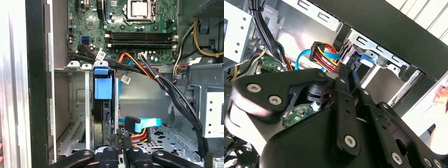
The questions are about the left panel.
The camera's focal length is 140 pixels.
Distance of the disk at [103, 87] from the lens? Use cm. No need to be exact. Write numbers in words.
Seventeen centimetres.
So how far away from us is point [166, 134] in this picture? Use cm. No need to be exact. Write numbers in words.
Twenty-nine centimetres.
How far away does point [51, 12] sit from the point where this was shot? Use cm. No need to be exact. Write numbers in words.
Sixteen centimetres.
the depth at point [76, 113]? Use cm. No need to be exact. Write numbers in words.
Thirty-three centimetres.
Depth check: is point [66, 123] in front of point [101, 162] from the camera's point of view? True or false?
False.
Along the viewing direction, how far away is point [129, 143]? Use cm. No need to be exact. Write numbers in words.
Thirteen centimetres.
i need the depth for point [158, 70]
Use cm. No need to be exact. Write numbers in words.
Thirty-three centimetres.
